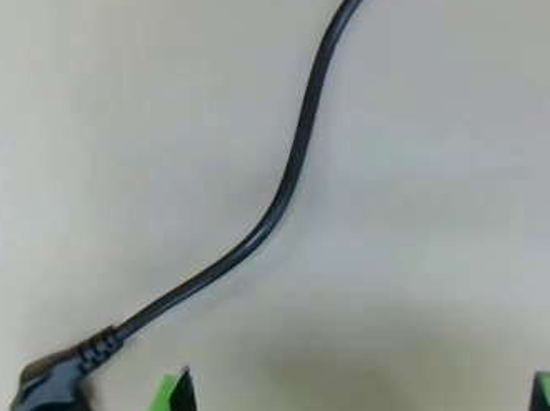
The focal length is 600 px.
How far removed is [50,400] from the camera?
24.4 cm

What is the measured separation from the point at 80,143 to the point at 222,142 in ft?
0.234

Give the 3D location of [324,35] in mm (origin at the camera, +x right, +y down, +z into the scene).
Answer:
(20, -74, 253)

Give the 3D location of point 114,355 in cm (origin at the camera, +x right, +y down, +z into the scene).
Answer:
(-7.6, 6.9, 27.1)

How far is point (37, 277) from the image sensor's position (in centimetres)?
28.1

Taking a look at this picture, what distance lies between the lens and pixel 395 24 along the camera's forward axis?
249mm

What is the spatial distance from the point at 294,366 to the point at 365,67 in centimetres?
13.2

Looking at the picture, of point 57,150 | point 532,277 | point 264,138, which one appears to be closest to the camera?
point 532,277

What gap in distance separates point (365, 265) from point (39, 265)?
15.7 centimetres

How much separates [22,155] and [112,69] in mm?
64

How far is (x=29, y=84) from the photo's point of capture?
285 millimetres

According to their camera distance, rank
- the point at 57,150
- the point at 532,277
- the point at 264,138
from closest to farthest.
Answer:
1. the point at 532,277
2. the point at 264,138
3. the point at 57,150

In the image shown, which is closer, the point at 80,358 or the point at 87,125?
the point at 80,358

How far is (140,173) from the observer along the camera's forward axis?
0.887ft

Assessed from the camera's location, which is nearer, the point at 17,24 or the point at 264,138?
the point at 264,138

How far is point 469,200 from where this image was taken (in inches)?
9.48

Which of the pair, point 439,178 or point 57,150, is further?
point 57,150

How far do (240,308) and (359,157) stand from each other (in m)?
0.083

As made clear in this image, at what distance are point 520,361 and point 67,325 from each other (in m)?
0.209

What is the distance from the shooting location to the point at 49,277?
0.279m

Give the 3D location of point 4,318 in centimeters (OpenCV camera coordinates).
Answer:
(-14.0, 5.7, 28.5)

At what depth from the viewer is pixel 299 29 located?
0.257 metres

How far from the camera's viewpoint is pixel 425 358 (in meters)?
0.243
